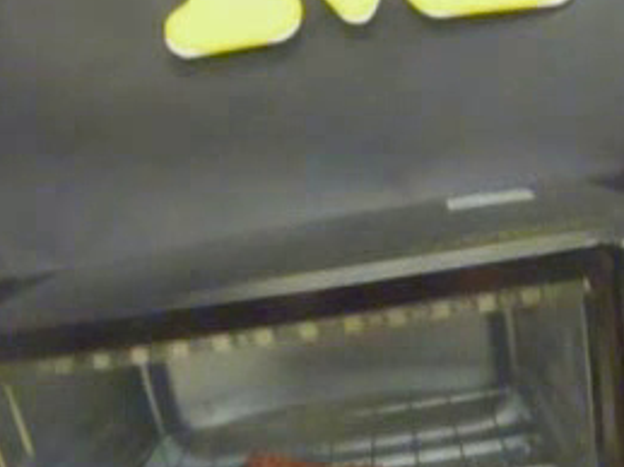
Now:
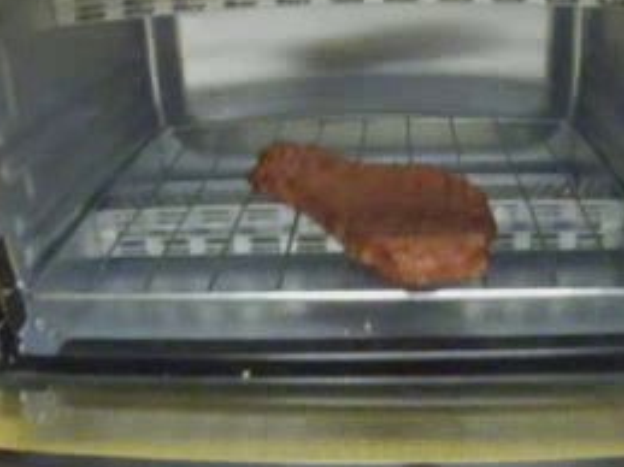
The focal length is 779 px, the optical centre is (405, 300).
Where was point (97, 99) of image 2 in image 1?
[102, 428]
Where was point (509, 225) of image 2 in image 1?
out of view
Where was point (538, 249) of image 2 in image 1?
out of view
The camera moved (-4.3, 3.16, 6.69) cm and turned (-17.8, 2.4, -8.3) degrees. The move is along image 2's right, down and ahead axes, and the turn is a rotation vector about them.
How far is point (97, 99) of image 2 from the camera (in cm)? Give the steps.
Match in image 1: (102, 428)
Lens distortion: too large to triangulate
Estimated depth ≈ 33.0 cm
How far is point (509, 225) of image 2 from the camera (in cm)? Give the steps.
Match in image 1: out of view, so can't triangulate
Estimated depth ≈ 32.9 cm
